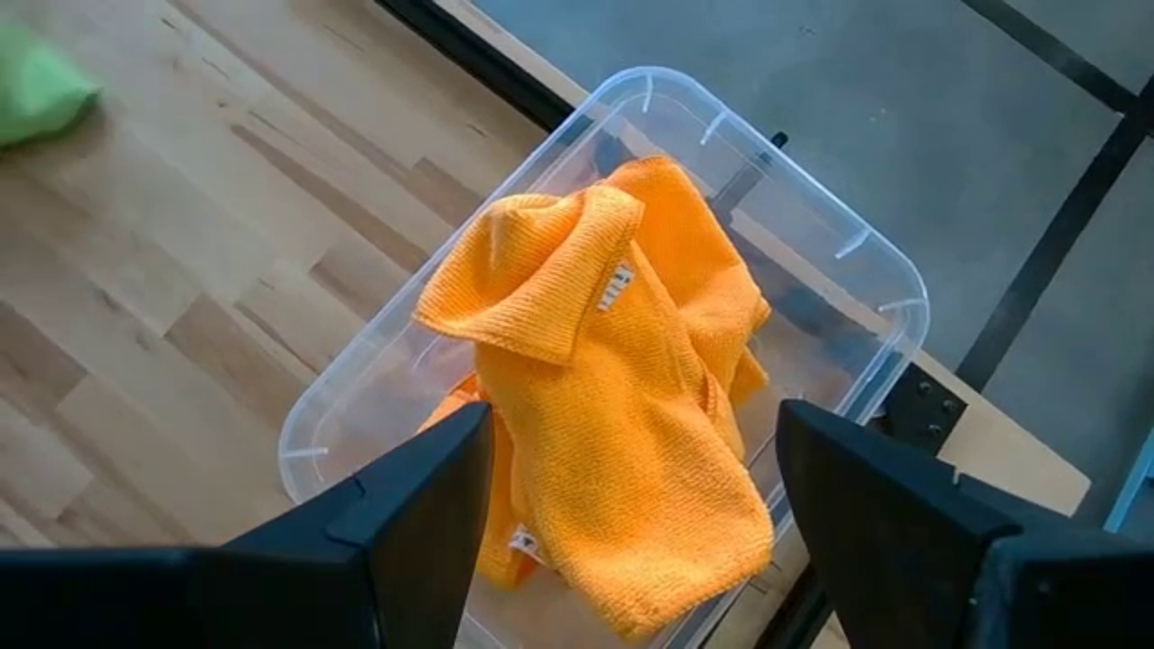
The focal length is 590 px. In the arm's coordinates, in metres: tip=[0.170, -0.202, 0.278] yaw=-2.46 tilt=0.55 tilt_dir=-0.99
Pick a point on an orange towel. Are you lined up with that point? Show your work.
Orange towel: at (613, 397)
Going straight down, the gripper lands at: (592, 433)
Gap right in the picture ~ 0.009 m
Gap up in the picture ~ 0.016 m
Picture right, in the arm's axes = (cos(yaw), sin(yaw)) = (cos(-2.46), sin(-2.46)) = (-0.777, -0.630)
Picture up, in the arm's axes = (-sin(yaw), cos(yaw)) = (0.630, -0.777)
Move = gap right * picture right + gap up * picture up = 0.009 * (-0.777, -0.630) + 0.016 * (0.630, -0.777) = (0.003, -0.018) m
Target = tip + move = (0.170, -0.202) + (0.003, -0.018) = (0.173, -0.220) m
Distance to move = sqrt(0.003**2 + (-0.018)**2) = 0.018 m
Lined up (within 0.02 m)? 0.018 < 0.02, so yes
